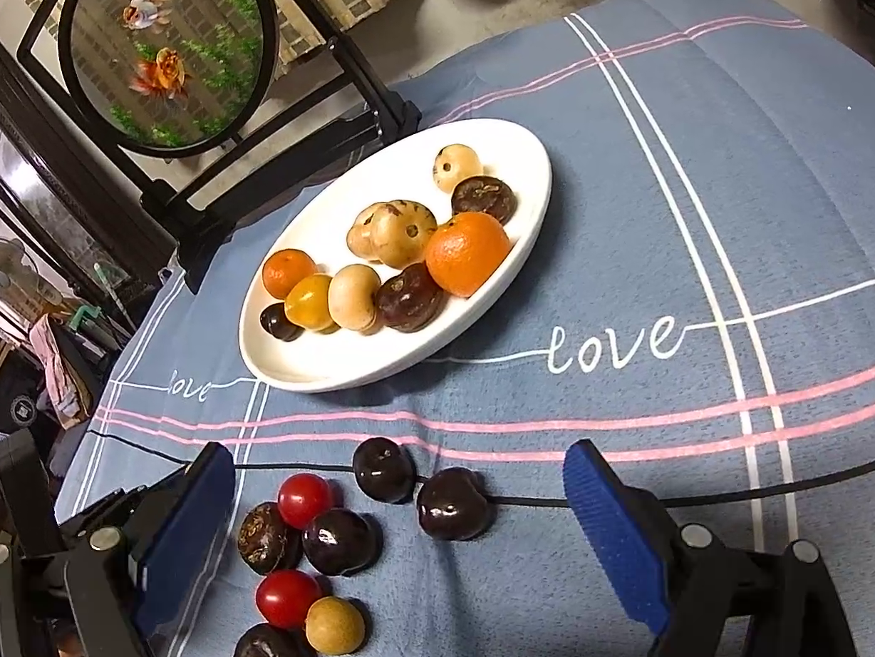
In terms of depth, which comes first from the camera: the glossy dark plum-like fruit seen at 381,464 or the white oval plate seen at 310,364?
the glossy dark plum-like fruit

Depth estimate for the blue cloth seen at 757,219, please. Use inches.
approximately 6.1 inches

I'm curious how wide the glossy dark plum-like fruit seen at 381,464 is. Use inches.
approximately 1.1 inches

